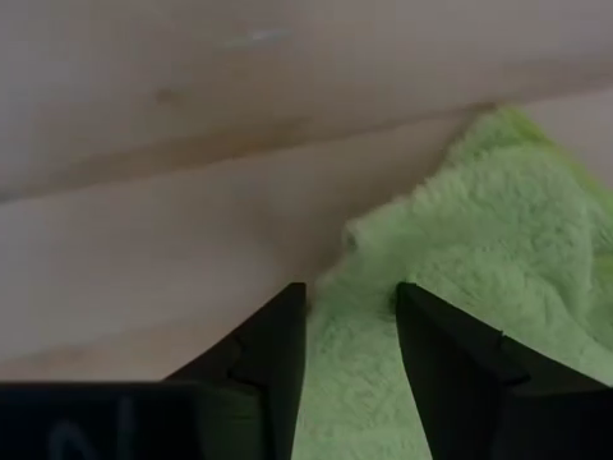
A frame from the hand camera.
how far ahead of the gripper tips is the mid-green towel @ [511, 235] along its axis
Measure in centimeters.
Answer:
About 1.6 cm.
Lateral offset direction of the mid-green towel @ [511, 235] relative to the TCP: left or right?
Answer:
Right.
